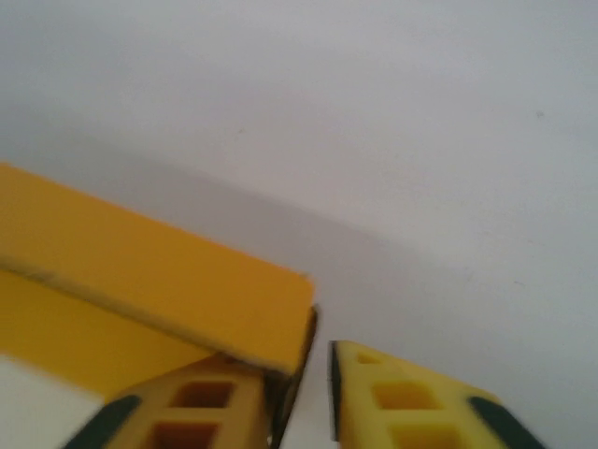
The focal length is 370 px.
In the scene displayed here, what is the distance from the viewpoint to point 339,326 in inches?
8.06

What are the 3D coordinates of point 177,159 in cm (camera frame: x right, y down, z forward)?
(-8.3, -4.3, 24.6)

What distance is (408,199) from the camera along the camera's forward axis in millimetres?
244

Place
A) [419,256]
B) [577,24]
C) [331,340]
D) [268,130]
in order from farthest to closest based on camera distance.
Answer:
[577,24] > [268,130] > [419,256] > [331,340]

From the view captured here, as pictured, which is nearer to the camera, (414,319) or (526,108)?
(414,319)

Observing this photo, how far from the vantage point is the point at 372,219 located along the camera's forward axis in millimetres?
235

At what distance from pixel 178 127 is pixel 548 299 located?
0.868 ft

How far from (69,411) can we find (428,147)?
0.268 m

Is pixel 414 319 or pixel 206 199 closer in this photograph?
pixel 414 319

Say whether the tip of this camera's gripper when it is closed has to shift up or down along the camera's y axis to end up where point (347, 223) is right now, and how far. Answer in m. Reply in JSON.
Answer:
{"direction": "up", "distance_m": 0.036}

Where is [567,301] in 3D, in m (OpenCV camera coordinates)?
(0.162, 0.047, 0.219)

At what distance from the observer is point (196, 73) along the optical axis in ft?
0.920

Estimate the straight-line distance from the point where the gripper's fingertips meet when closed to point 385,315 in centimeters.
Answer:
12.6

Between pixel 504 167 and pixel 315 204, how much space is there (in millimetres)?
141

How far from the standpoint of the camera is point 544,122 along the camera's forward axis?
0.924 ft

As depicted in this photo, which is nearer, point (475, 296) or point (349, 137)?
point (475, 296)

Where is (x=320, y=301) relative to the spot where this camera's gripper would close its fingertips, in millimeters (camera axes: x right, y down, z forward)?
(10, 9, 118)

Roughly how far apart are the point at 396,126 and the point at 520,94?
11.4cm

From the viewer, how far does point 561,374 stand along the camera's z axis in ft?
0.658

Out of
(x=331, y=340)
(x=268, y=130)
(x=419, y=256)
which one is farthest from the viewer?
(x=268, y=130)

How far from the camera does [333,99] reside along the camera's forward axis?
0.278 meters

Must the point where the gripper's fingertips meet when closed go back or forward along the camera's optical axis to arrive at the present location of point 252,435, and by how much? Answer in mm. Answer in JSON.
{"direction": "back", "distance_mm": 35}

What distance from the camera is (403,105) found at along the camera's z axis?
0.280 m

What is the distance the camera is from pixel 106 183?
0.769 feet

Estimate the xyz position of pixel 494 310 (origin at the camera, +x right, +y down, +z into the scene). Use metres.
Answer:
(0.115, 0.051, 0.214)

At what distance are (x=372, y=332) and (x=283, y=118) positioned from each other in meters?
0.160
